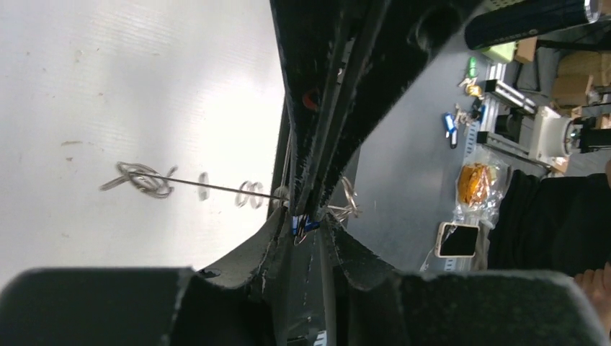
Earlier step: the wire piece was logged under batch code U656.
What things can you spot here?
I can see a black tool, a bent metal wire, a phone, a clear plastic bag with something orange in it, some keys and a few boxes.
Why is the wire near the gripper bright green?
It isn't green; it's silvery grey.
What's the range from the camera to the point at column 302, row 225? Answer in a sentence.
The distance between the lens and the point at column 302, row 225 is 121 mm.
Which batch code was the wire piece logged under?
It was logged under batch code U656.
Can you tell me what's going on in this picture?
A dark gripper is reaching over a pale work surface with a thin twisted metal wire between its jaws, and assorted items lie off to the right.
